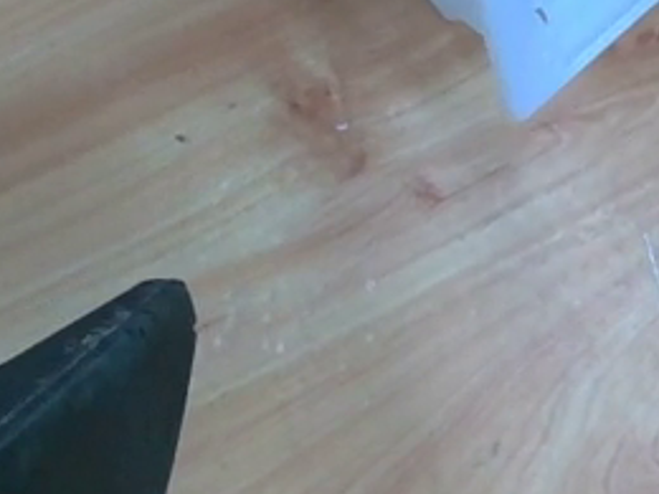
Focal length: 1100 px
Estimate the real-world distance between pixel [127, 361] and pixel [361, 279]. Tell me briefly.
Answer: Somewhere around 14.6 cm.
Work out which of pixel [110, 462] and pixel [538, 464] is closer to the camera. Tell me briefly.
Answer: Should be pixel [110, 462].
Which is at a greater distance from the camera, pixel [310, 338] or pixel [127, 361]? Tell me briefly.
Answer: It's pixel [310, 338].
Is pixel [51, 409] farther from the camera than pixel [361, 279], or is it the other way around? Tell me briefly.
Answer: It would be pixel [361, 279].
